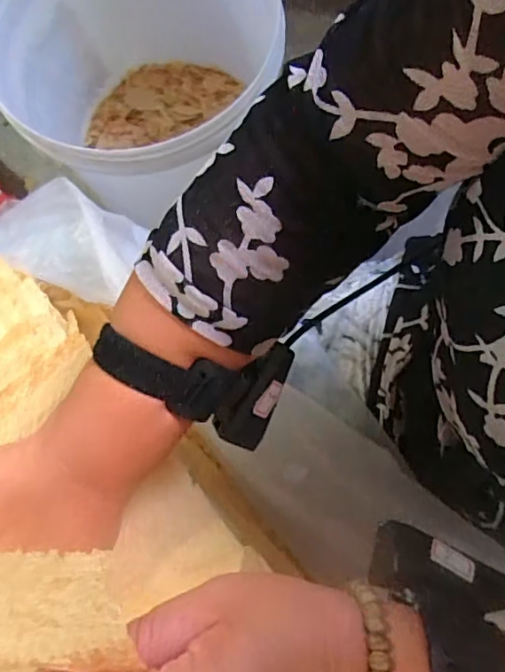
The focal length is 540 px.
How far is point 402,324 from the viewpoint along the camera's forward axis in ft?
1.564

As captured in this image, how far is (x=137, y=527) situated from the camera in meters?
0.361

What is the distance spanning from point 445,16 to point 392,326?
12.38 inches

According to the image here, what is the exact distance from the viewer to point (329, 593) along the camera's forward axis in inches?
10.65

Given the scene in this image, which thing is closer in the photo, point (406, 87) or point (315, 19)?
point (406, 87)

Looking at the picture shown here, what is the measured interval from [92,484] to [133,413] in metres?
0.043

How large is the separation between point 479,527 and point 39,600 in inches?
12.65

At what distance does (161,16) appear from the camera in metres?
1.001

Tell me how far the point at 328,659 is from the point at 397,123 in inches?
9.13

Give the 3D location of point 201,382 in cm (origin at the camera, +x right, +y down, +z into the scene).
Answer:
(-2.8, 2.4, 31.0)

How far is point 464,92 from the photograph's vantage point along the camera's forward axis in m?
0.213

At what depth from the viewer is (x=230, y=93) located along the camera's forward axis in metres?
1.138

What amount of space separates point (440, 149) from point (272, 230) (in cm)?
9.1

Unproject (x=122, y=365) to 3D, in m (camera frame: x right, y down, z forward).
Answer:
(-0.069, 0.014, 0.300)

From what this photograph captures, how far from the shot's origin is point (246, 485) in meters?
0.419

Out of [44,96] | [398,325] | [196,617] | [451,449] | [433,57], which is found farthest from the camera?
[44,96]

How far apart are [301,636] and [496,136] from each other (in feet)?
0.754

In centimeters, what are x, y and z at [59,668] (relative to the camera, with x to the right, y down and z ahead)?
(-7.6, 12.9, 23.9)

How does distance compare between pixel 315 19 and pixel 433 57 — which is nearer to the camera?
pixel 433 57

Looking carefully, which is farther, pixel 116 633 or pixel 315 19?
pixel 315 19

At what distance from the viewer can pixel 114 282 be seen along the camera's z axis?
0.445 metres

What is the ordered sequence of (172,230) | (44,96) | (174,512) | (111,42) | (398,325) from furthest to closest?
(111,42), (44,96), (398,325), (174,512), (172,230)

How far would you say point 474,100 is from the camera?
0.703 ft
